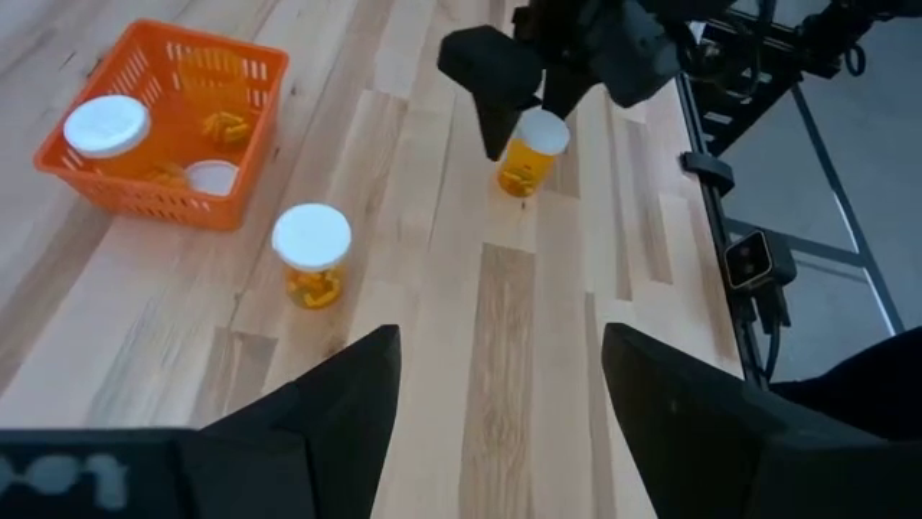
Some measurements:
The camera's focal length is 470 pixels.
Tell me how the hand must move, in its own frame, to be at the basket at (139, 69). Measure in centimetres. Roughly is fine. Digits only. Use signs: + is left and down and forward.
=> (+25, -7, +27)
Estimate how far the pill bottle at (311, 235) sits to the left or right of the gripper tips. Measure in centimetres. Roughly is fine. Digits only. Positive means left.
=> +10
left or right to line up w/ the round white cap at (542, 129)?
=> right
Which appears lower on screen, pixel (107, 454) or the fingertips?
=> pixel (107, 454)
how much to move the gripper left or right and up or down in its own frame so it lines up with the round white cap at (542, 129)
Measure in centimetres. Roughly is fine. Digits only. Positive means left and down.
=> (-5, -3)
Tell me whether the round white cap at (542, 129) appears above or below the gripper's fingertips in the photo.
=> above
